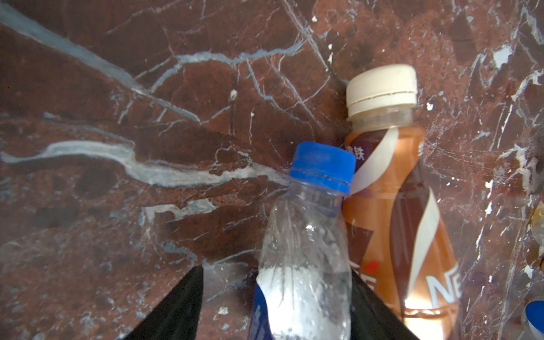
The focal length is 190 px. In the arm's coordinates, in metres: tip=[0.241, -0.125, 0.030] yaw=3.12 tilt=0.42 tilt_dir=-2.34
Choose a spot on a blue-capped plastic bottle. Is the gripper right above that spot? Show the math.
Blue-capped plastic bottle: pixel (303, 289)
Going straight down, the gripper lands at: (269, 279)
Error right in the picture ≈ 0.008 m
Error up in the picture ≈ 0.011 m, after correcting for the viewing angle (in raw pixels, the point is below the landing spot)
Picture right, in the arm's axes = (cos(yaw), sin(yaw)) = (cos(3.12), sin(3.12)) = (-1.000, 0.022)
Picture up, in the arm's axes = (-sin(yaw), cos(yaw)) = (-0.022, -1.000)
Move = error right * picture right + error up * picture up = 0.008 * (-1.000, 0.022) + 0.011 * (-0.022, -1.000) = (-0.008, -0.011) m
Goal = tip + move = (0.241, -0.125) + (-0.008, -0.011) = (0.233, -0.136) m
Length of the move = sqrt((-0.008)^2 + (-0.011)^2) = 0.014 m
Lined up (within 0.02 m)? 0.014 < 0.02, so yes
